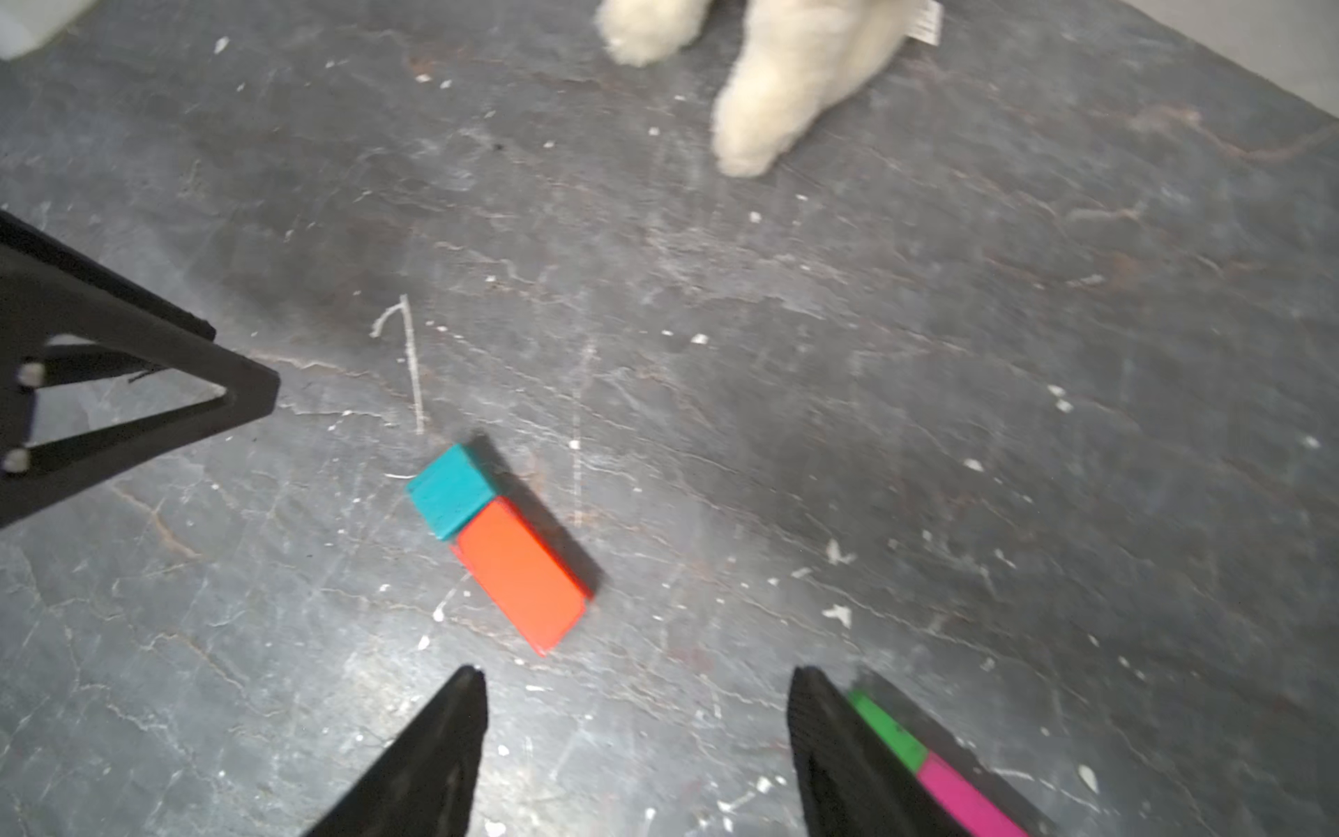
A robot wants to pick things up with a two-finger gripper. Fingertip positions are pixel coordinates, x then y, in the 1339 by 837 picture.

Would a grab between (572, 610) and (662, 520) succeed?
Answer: No

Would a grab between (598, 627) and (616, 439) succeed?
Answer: No

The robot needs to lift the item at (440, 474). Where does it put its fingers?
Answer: [[460, 589], [545, 498]]

